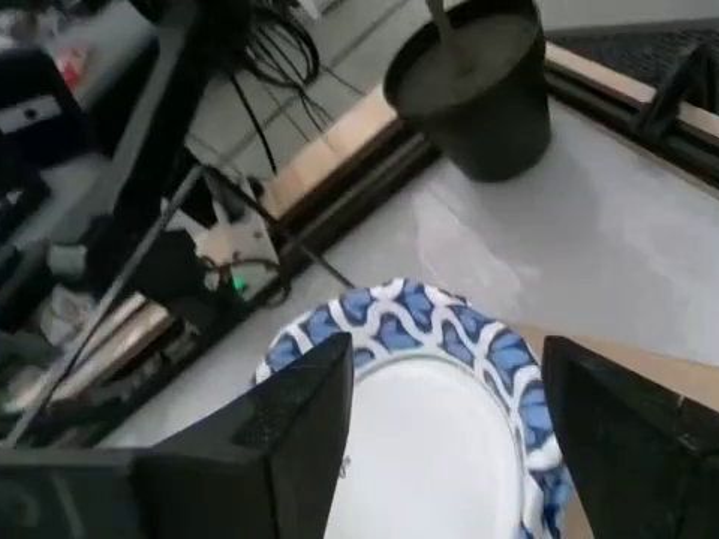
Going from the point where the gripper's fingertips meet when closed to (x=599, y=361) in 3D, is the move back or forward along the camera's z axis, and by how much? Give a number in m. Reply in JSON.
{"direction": "back", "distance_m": 0.022}

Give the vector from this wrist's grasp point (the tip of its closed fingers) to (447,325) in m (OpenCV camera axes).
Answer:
(0.019, 0.006, 0.108)

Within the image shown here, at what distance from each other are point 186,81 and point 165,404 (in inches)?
12.01

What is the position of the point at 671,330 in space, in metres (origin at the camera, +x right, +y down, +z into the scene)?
(0.180, 0.035, 0.262)

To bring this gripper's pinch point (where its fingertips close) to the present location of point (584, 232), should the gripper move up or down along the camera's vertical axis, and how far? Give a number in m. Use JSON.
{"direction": "up", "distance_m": 0.045}

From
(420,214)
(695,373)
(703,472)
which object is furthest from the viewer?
(420,214)

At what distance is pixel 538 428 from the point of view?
16.3cm

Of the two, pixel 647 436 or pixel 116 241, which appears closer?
pixel 647 436

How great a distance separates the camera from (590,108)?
0.37 metres

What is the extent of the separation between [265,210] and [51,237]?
0.601 ft

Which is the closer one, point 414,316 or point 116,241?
point 414,316

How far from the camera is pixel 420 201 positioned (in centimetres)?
44.0

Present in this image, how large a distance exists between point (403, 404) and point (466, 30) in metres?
0.29

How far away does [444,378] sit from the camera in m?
0.23

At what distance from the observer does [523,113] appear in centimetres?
34.1

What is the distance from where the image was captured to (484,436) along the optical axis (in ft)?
0.68

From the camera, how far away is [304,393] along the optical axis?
7.6cm

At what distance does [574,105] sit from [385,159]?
0.18m

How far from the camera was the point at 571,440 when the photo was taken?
0.09m

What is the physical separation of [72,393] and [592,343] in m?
0.51

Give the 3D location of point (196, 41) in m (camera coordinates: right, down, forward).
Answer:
(-0.149, -0.212, 0.463)

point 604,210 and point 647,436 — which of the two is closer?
point 647,436

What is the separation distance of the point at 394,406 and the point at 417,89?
23.6cm

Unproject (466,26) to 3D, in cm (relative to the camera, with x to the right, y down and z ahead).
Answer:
(8.3, -18.8, 36.8)

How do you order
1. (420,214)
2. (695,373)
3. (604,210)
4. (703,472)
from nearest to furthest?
(703,472) < (695,373) < (604,210) < (420,214)

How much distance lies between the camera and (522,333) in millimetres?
258

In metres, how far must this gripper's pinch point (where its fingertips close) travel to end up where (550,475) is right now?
0.08
